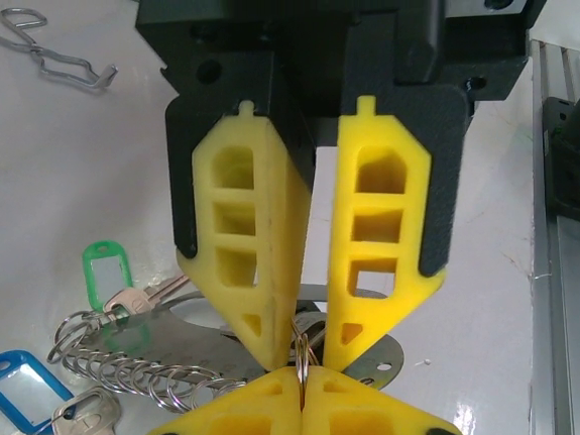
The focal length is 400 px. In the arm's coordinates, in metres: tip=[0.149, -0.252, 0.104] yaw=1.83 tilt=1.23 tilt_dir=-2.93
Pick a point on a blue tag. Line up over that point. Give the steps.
Blue tag: at (14, 376)
Spot straight below the gripper: below the picture
Error right in the picture ≈ -0.119 m
Error up in the picture ≈ 0.039 m
Picture right, in the arm's axes = (cos(yaw), sin(yaw)) = (cos(1.83), sin(1.83)) = (-0.256, 0.967)
Picture up, in the arm's axes = (-sin(yaw), cos(yaw)) = (-0.967, -0.256)
Move = error right × picture right + error up × picture up = -0.119 × (-0.256, 0.967) + 0.039 × (-0.967, -0.256) = (-0.007, -0.125) m
New position = tip + move = (0.149, -0.252) + (-0.007, -0.125) = (0.142, -0.377) m
Distance to move = √((-0.007)² + (-0.125)²) = 0.125 m
Lined up to begin with (within 0.02 m)? 0.125 ≥ 0.02, so no
